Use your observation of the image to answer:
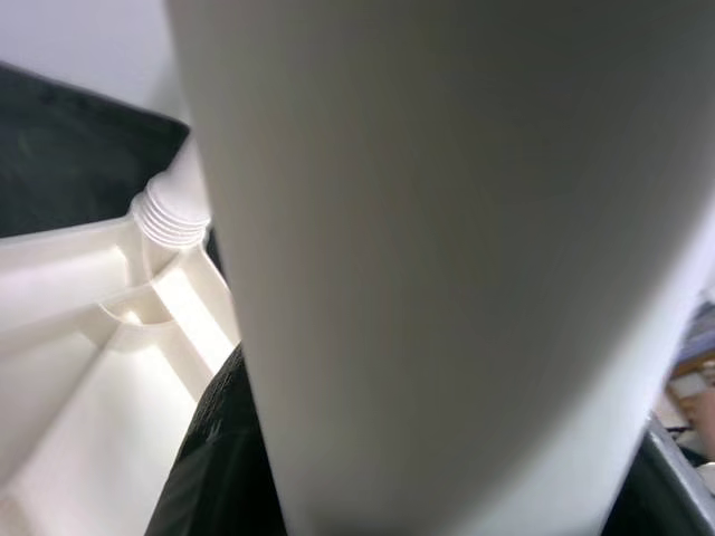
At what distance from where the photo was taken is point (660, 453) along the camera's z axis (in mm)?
64

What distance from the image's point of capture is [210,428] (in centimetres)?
6.3

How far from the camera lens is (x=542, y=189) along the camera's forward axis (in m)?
0.045

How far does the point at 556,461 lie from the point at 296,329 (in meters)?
0.039

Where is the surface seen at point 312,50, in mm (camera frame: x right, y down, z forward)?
(-5, -21, 44)

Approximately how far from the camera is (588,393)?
0.056 meters

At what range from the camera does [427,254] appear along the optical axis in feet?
0.156

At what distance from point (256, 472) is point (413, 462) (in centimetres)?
2.2

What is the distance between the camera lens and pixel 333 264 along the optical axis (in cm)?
5.0

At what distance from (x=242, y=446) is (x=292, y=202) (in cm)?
3.5

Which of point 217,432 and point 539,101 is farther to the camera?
point 217,432

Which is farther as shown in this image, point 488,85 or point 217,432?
point 217,432

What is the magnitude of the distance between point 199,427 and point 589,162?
2.32 inches

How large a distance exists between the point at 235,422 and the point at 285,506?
0.014m

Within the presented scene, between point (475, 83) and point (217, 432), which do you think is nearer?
point (475, 83)

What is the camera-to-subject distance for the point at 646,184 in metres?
0.046

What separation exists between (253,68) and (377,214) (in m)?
0.020

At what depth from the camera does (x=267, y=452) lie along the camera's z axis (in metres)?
0.064

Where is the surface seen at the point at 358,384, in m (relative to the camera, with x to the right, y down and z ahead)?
(-0.001, 0.014, 0.055)

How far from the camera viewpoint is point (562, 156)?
0.044 m

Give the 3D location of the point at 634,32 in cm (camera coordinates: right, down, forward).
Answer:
(2.4, -2.1, 4.1)
